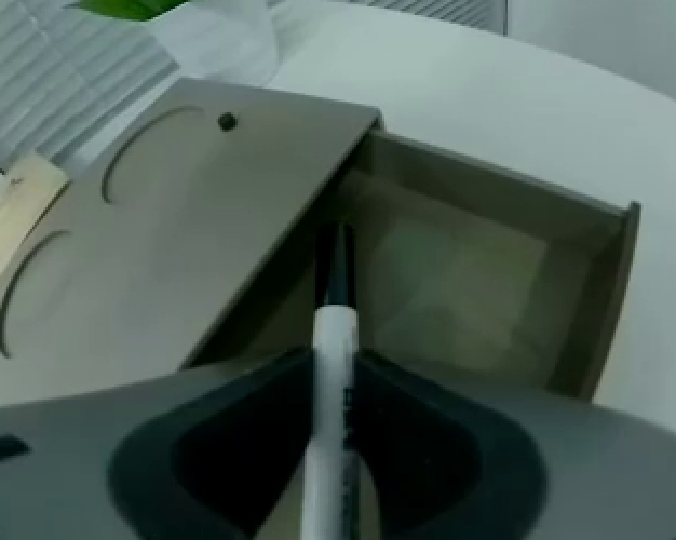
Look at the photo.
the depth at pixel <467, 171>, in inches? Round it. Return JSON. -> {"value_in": 5}
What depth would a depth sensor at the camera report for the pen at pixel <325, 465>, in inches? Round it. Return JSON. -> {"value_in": 4}
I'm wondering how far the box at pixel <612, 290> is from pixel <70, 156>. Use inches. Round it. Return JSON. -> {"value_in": 21}
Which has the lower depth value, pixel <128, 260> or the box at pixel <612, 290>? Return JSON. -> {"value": "box at pixel <612, 290>"}
